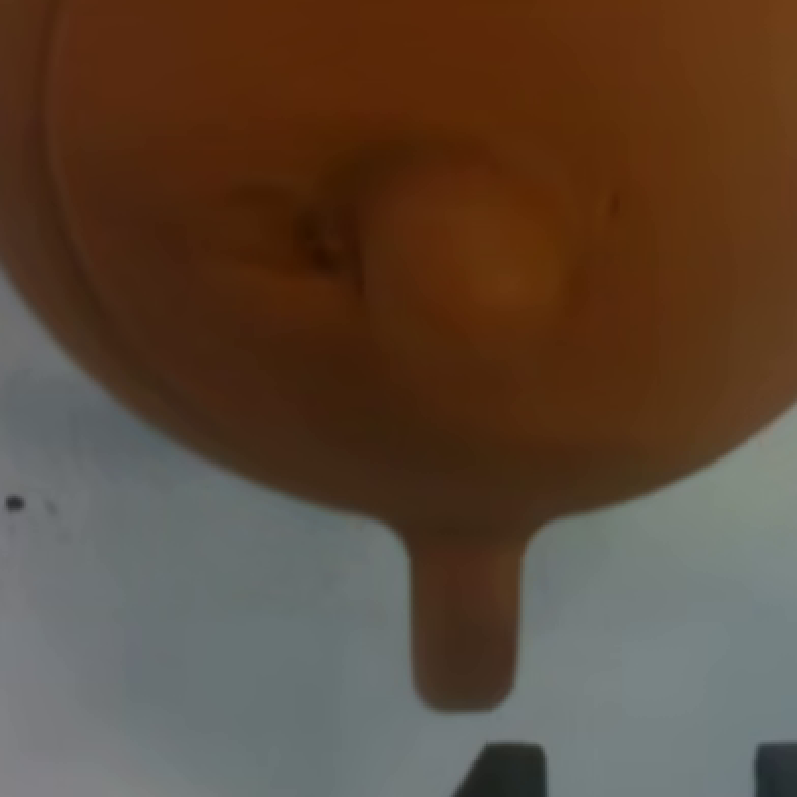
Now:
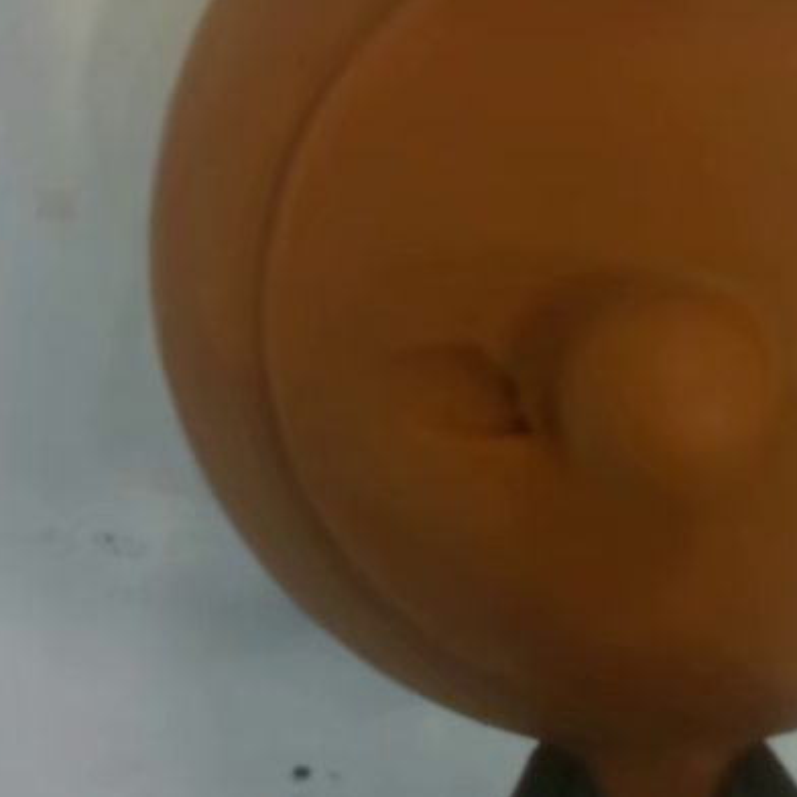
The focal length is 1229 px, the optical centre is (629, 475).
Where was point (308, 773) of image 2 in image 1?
[22, 504]
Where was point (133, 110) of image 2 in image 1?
out of view
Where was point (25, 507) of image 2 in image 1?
out of view
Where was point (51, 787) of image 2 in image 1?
out of view
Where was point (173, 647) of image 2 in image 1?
out of view
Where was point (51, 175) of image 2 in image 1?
out of view
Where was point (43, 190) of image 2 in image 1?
out of view
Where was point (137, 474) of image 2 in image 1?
out of view
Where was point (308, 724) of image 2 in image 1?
[15, 460]
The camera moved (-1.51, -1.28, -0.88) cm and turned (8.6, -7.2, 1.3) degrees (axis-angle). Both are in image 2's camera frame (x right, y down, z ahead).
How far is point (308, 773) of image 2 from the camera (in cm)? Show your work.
Match in image 1: (22, 504)
Lens distortion: too large to triangulate
Depth ≈ 21.2 cm
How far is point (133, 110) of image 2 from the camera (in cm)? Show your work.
Match in image 1: out of view, so can't triangulate
Depth ≈ 16.1 cm
